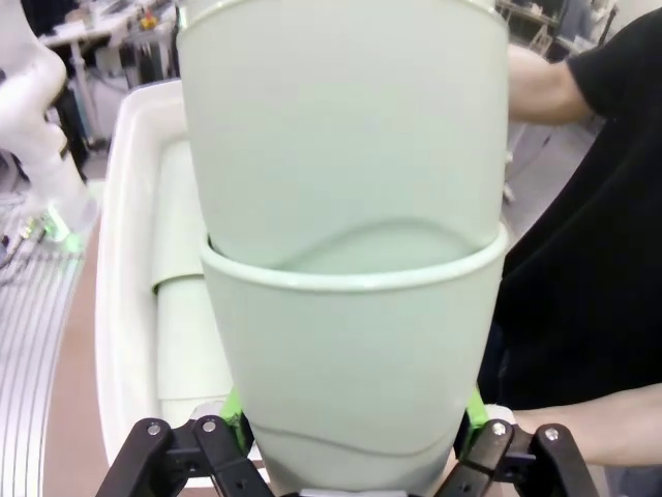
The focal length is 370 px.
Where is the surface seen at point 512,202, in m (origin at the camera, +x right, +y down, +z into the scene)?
(1.244, -0.412, 2.318)

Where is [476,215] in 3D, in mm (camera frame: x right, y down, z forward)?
(28, -9, 68)

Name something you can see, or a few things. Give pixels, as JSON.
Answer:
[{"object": "basket", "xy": [119, 281]}]

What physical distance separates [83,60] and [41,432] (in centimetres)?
215.1

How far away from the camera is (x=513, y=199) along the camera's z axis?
234.8 centimetres

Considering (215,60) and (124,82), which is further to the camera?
(124,82)

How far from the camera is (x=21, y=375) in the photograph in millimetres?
511

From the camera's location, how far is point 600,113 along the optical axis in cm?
37.2

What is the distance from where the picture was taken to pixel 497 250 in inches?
2.89

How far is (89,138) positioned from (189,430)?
2636mm

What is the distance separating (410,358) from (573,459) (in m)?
0.06

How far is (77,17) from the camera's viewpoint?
1.64 meters

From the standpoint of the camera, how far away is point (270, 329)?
72 mm

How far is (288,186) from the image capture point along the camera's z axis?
0.201 ft

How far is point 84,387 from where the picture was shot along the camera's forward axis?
1.346ft

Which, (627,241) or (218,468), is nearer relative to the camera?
(218,468)

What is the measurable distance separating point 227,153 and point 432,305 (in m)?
0.05

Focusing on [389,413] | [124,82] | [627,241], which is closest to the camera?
[389,413]
